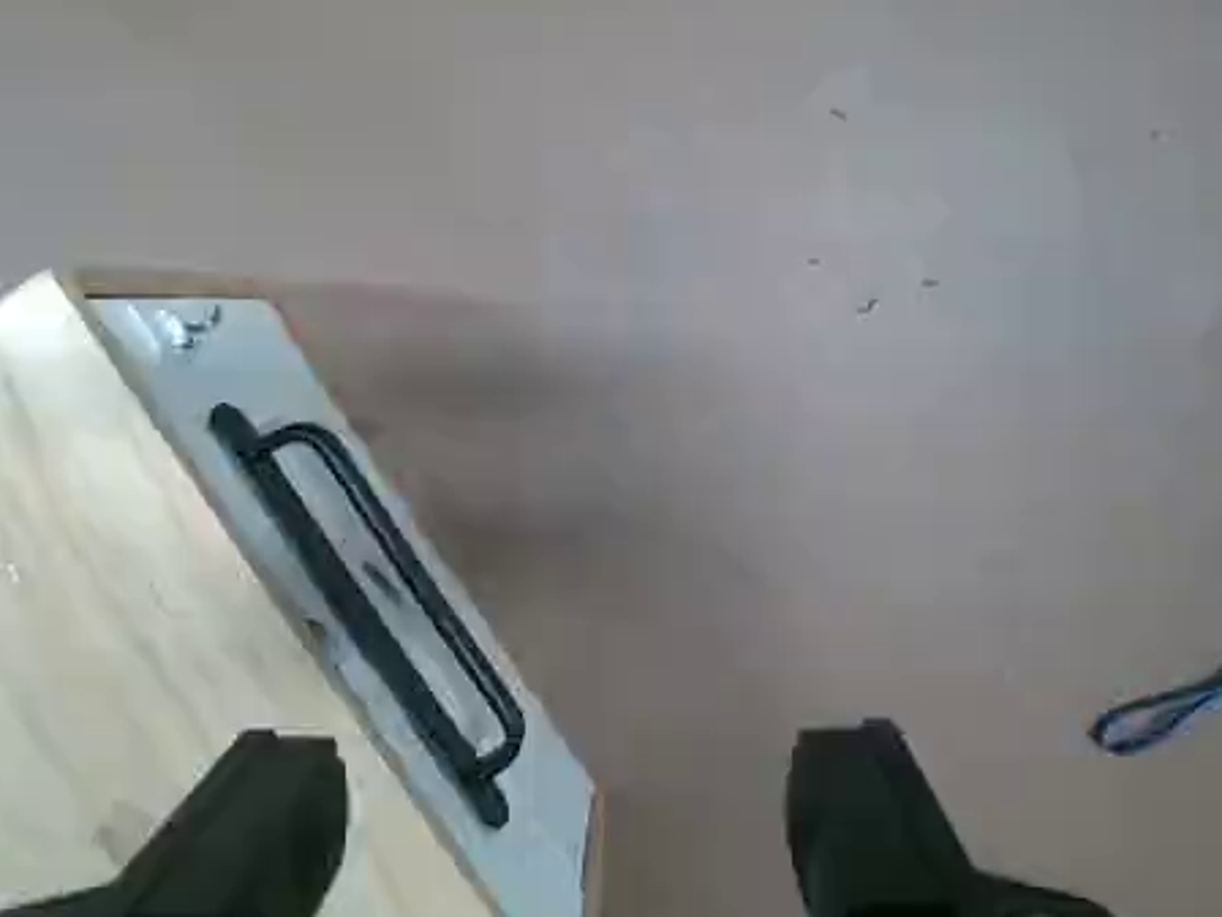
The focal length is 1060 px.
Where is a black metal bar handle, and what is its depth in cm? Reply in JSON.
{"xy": [474, 768], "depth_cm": 42.8}
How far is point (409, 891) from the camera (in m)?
0.38
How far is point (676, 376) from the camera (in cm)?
56.9
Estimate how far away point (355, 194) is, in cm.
55.9
